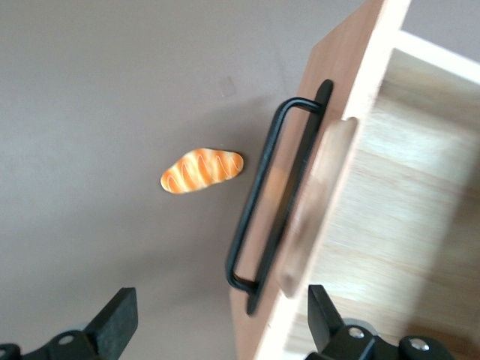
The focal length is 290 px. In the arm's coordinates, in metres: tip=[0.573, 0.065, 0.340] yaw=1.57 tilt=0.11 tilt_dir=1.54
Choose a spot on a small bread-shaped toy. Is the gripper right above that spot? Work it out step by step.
Small bread-shaped toy: at (201, 171)
Where the gripper would land: (212, 184)
Offset right in the image ≈ -0.017 m
Offset up in the image ≈ 0.023 m
Image right, in the arm's axes = (cos(yaw), sin(yaw)) = (cos(1.57), sin(1.57)) = (0.001, 1.000)
Image up, in the arm's axes = (-sin(yaw), cos(yaw)) = (-1.000, 0.001)
Move = offset right × image right + offset up × image up = -0.017 × (0.001, 1.000) + 0.023 × (-1.000, 0.001) = (-0.023, -0.017) m
New position = tip + move = (0.573, 0.065) + (-0.023, -0.017) = (0.550, 0.048) m
Length of the move = √((-0.023)² + (-0.017)²) = 0.029 m
Lined up (within 0.02 m)? 0.029 ≥ 0.02, so no
